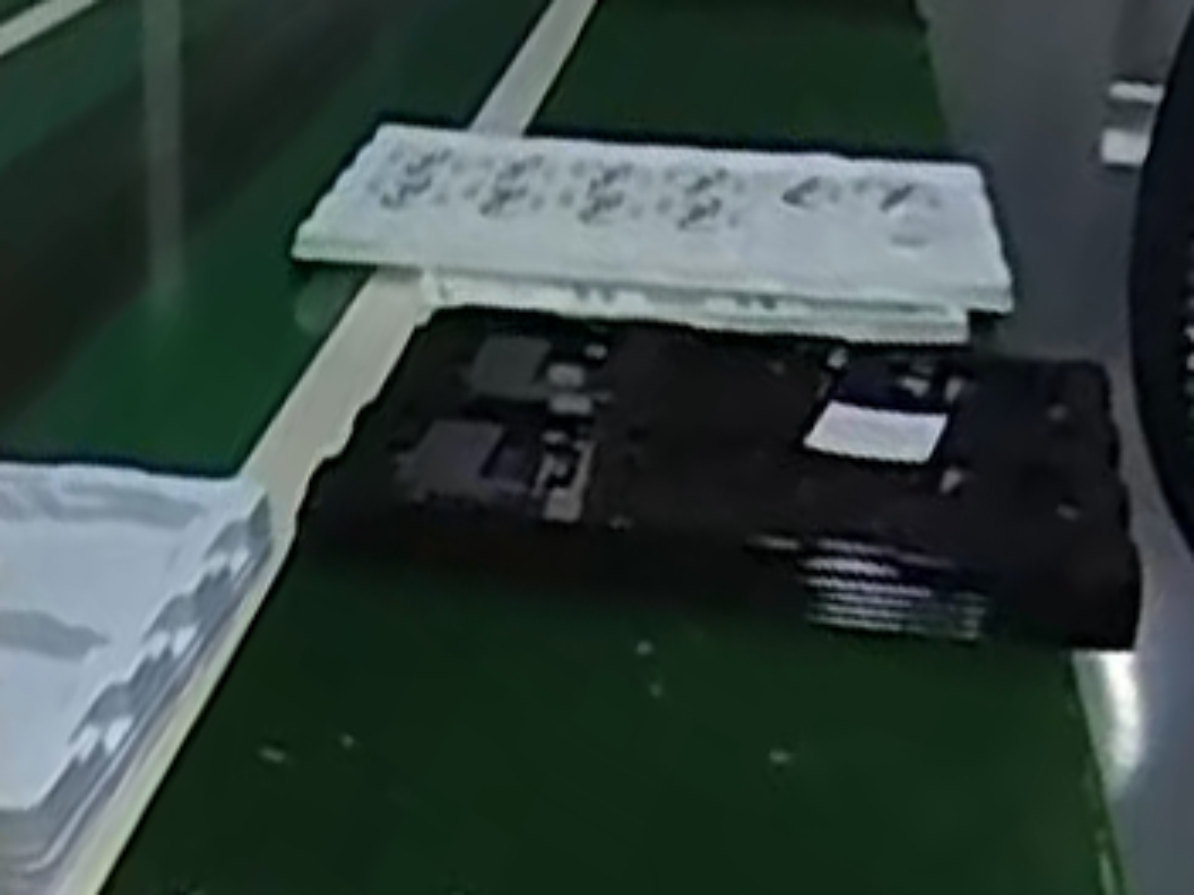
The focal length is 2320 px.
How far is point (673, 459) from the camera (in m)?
0.991
